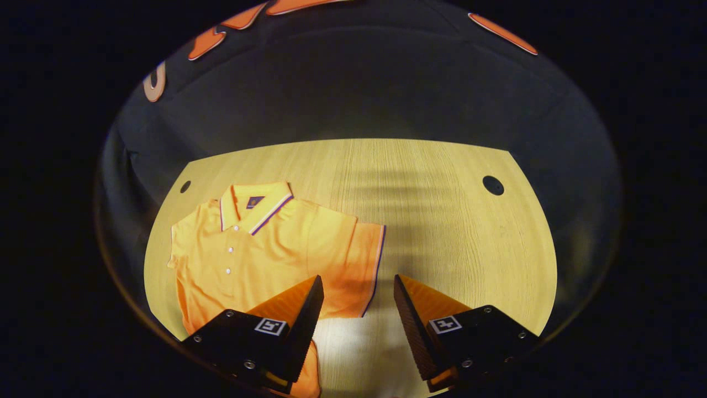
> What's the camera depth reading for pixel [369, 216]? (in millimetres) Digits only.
254
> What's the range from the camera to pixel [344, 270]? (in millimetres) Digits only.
211
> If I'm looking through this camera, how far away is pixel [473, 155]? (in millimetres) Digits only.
311
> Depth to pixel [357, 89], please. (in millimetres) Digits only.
245
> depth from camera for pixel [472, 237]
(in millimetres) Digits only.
213
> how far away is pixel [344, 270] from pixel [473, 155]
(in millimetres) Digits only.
361
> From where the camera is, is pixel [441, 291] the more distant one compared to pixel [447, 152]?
no
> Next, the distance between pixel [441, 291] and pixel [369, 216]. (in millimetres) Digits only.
154
